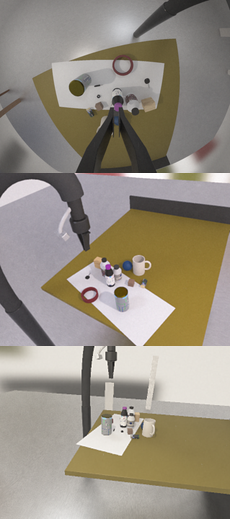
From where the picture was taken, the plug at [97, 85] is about 44.0 cm away.
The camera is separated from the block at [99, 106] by 45.2 cm.
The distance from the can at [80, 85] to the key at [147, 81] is 31.4 cm.
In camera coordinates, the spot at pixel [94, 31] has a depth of 102.2 cm.
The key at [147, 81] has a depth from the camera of 44.1 cm.
